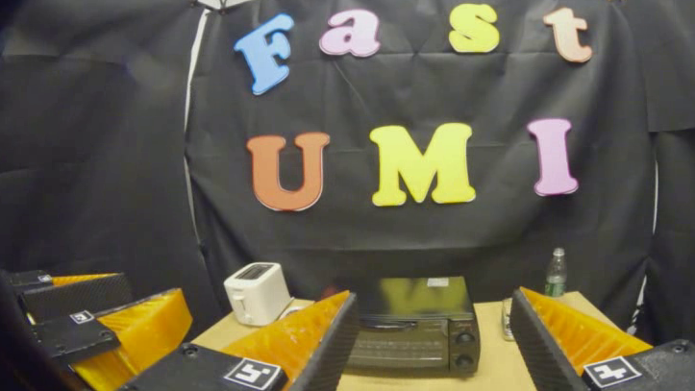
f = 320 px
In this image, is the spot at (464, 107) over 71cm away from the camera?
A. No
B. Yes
B. Yes
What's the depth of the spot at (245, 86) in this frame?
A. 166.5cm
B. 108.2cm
B. 108.2cm
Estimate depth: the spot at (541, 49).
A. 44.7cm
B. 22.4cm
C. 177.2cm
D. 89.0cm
D. 89.0cm
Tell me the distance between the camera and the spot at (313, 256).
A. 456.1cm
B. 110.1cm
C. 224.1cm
B. 110.1cm
